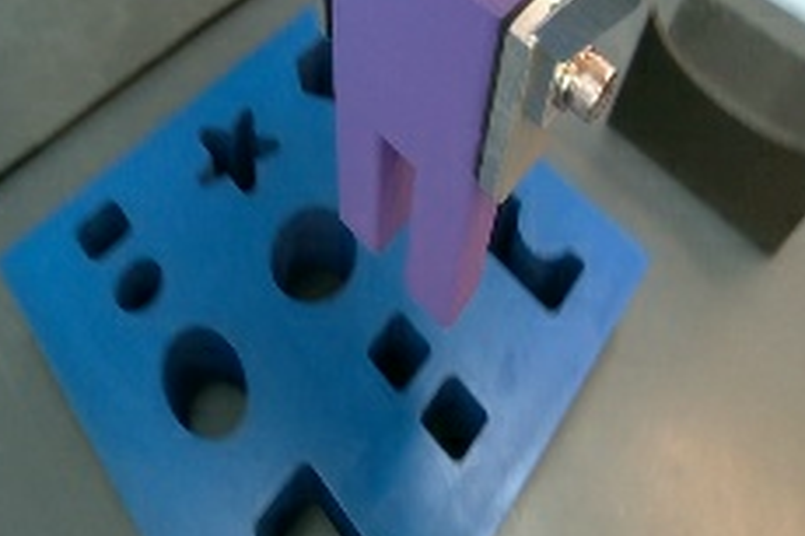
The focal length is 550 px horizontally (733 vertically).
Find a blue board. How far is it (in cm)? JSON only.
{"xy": [215, 257], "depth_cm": 26.3}
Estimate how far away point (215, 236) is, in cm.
26.8
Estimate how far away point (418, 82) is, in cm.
14.1
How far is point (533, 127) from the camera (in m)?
0.130
